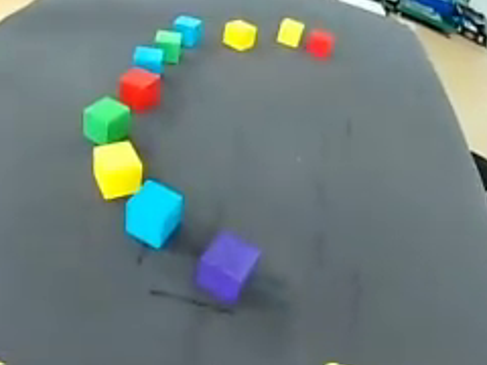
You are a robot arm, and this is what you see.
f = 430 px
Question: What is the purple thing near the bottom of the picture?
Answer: A cube-shaped block

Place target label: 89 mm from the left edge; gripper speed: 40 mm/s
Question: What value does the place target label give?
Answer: The place target label gives 89 mm from the left edge.

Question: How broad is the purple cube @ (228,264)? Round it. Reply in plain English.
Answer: The width of the purple cube @ (228,264) is 3 centimeters.

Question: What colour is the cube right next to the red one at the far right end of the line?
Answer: Yellow

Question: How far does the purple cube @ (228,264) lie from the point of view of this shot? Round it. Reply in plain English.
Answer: Relative to the camera, the purple cube @ (228,264) sits at a depth of 27 centimeters.

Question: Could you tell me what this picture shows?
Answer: Small colorful cubes are laid out in a curved line on a dark gray surface.

